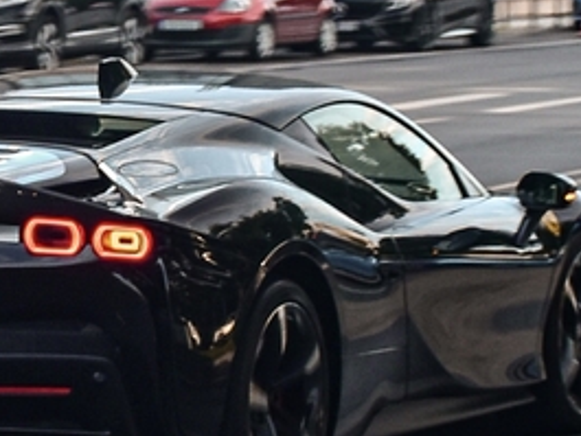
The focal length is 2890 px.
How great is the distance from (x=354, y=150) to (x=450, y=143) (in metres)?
14.2

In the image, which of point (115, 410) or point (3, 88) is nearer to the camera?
point (115, 410)

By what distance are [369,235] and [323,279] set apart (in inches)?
15.6

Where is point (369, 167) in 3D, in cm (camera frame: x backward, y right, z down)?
(-850, 23, -15)

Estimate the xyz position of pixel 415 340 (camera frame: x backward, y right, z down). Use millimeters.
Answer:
(-8151, 350, 345)

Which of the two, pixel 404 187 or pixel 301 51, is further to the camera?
pixel 301 51

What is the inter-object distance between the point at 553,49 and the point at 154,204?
118ft

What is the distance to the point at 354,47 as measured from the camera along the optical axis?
43.8 metres

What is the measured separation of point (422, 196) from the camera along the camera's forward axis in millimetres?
8638

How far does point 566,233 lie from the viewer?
29.8ft

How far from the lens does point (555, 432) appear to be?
919 centimetres

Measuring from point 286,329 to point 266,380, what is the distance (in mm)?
149

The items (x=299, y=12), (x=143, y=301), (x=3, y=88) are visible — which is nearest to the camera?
(x=143, y=301)

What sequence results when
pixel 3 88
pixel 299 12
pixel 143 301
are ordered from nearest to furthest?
pixel 143 301 < pixel 3 88 < pixel 299 12

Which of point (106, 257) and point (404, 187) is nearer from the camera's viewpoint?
point (106, 257)

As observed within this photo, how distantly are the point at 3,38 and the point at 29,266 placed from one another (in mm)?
25275

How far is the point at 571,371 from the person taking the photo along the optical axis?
30.2 ft

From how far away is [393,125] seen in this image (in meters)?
8.80

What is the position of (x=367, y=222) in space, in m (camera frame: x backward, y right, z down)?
(-8.11, 0.21, 0.01)

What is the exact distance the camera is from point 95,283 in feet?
22.6

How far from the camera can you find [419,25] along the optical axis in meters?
41.7

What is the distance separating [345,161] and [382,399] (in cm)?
76

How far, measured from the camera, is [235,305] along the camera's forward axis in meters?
7.08
